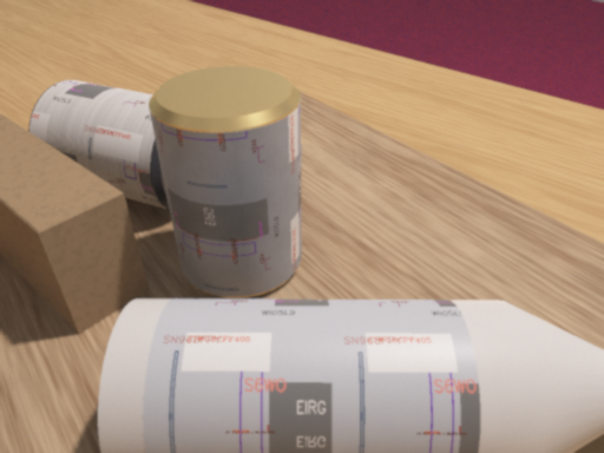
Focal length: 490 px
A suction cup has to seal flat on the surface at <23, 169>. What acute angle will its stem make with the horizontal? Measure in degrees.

90

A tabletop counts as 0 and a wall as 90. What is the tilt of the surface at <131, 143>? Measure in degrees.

54

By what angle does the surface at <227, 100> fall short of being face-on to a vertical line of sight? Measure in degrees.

0

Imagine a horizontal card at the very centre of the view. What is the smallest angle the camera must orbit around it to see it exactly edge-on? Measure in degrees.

37

